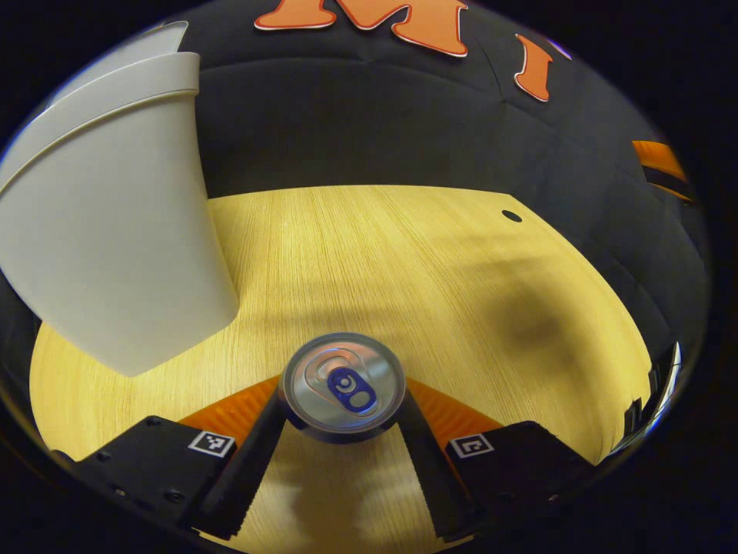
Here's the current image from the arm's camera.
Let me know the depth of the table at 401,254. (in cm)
31.0
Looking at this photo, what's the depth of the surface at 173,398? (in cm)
13.8
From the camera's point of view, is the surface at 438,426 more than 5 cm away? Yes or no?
yes
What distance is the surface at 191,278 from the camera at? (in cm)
15.3
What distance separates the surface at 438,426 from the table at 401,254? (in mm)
245
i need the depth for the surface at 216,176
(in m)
0.329
